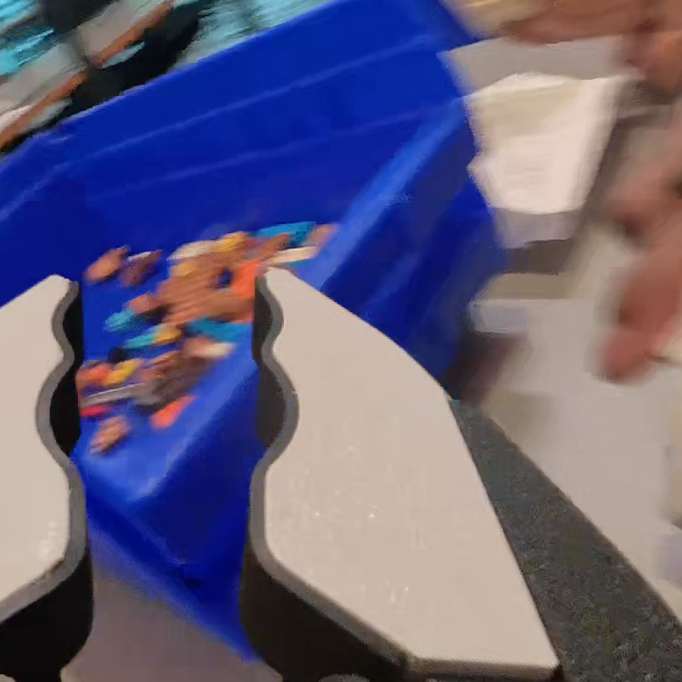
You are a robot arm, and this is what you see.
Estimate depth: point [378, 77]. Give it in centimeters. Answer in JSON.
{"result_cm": 28}
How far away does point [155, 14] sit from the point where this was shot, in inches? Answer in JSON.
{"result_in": 86}
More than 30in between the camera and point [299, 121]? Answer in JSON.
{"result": false}
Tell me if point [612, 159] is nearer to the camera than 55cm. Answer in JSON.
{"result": true}
